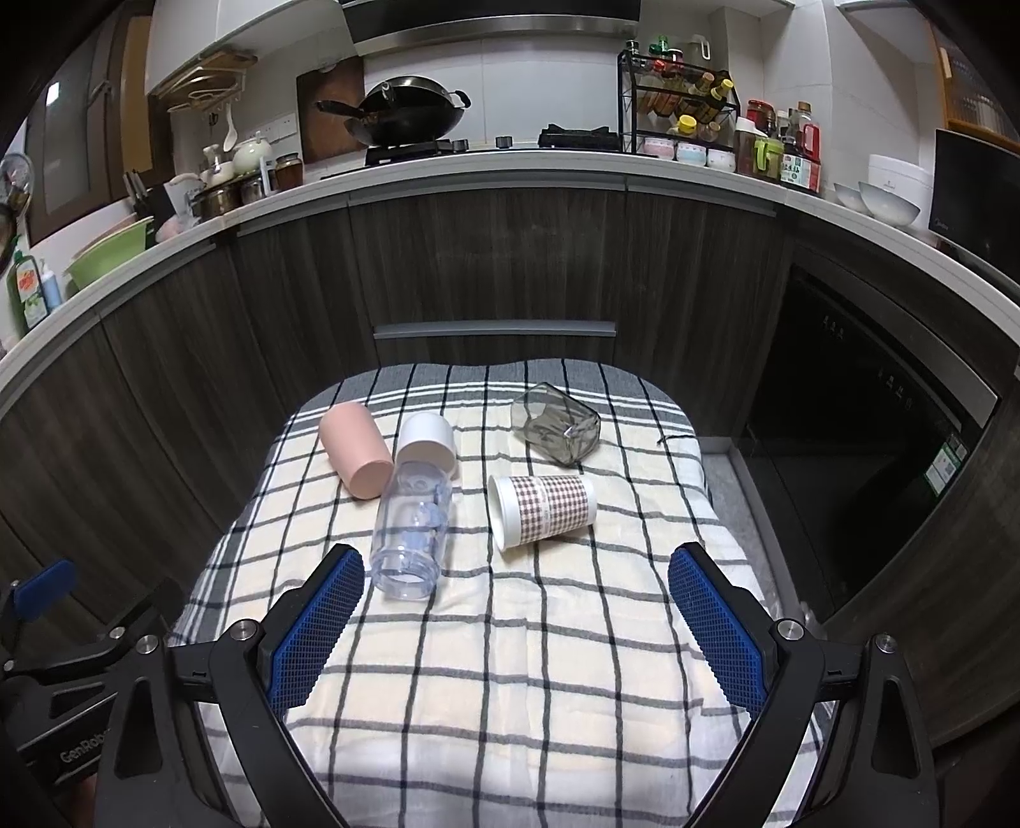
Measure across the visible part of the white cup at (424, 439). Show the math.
Real size ≈ 6.4 cm
Endpoints: (399, 434), (455, 447)
Apparent size = √((455 − 399)² + (447 − 434)²) = 57 px
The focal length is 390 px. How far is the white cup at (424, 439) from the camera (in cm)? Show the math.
Depth = focal length × real size / apparent size = 390 × 6.4 / 57 = 43.8 cm
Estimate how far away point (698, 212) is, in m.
0.664
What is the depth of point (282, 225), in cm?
71.5
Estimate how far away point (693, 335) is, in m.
0.859
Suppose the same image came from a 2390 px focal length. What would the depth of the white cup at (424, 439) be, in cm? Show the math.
Depth = focal length × real size / apparent size = 2390 × 6.4 / 57 = 268.4 cm
